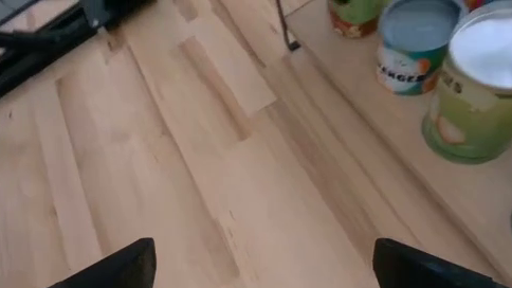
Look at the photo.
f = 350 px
- Test item: indicate whether the green-labelled cans is located left or right of the gripper.
- Easy: right.
- Along the approach direction, how far must the gripper still advance to reach the green-labelled cans? Round it.
- Around 5 inches to go.
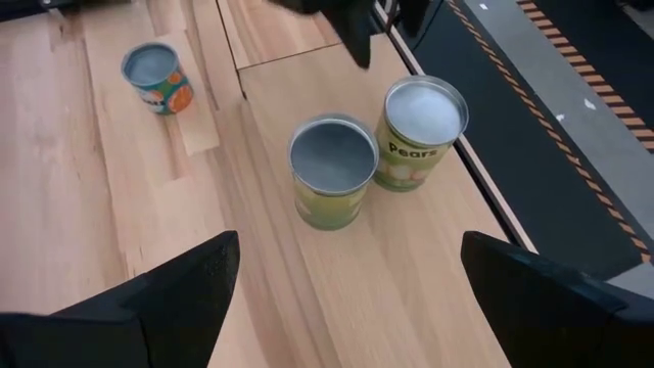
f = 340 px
- Along the approach direction, how far must the gripper still advance to reach the yellow-green can at 332,168? Round it.
- Around 6 inches to go.
